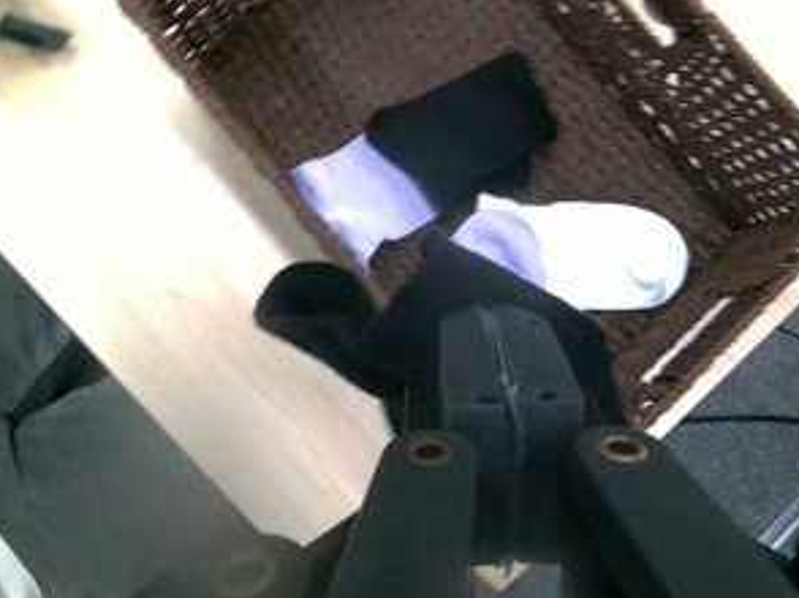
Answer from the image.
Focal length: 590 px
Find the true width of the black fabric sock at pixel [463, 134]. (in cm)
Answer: roughly 7.9 centimeters
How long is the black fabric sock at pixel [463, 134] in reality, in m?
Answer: roughly 0.115 meters
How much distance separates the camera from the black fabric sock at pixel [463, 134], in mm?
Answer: roughly 421 millimeters
